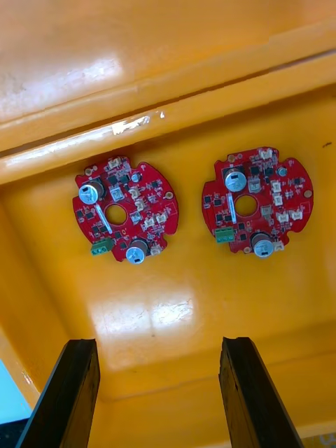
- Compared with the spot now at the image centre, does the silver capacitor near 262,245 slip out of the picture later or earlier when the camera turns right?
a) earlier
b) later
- b)
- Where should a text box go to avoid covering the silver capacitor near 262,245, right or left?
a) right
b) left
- b)
